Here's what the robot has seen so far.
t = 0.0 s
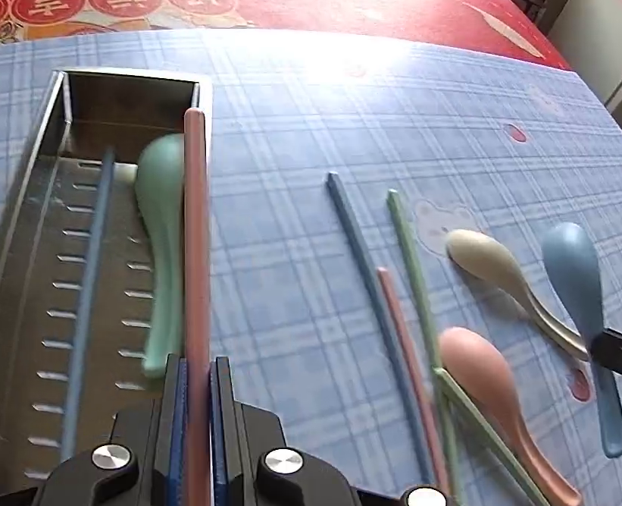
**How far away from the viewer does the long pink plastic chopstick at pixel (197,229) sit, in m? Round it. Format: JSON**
{"answer_m": 0.12}

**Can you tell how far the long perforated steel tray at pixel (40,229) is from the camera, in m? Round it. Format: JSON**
{"answer_m": 0.22}

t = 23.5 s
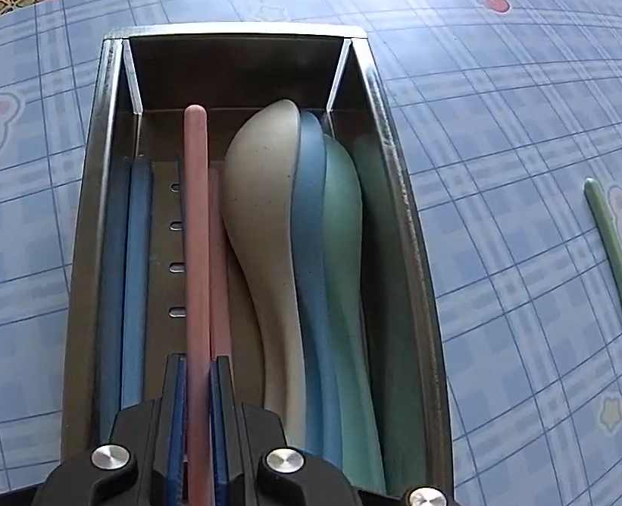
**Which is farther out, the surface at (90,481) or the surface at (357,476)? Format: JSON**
{"answer": "surface at (357,476)"}

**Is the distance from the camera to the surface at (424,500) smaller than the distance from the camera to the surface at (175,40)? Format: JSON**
{"answer": true}

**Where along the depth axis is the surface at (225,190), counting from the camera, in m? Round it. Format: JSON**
{"answer_m": 0.15}

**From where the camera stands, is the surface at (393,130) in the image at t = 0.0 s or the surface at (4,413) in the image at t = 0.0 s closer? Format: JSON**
{"answer": "surface at (4,413) in the image at t = 0.0 s"}

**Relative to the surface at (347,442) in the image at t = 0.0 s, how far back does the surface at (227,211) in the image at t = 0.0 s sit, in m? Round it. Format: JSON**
{"answer_m": 0.05}

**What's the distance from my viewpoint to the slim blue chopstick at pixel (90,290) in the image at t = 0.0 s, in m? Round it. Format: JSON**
{"answer_m": 0.21}

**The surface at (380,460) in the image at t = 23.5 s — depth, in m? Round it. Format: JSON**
{"answer_m": 0.13}

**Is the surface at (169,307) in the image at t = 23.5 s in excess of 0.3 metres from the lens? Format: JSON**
{"answer": false}

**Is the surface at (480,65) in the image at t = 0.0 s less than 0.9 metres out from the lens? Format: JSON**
{"answer": true}

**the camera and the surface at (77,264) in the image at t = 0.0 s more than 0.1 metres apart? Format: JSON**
{"answer": true}

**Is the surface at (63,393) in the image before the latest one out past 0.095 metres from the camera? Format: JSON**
{"answer": true}

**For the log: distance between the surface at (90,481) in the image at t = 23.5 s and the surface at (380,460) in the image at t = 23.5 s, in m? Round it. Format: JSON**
{"answer_m": 0.09}

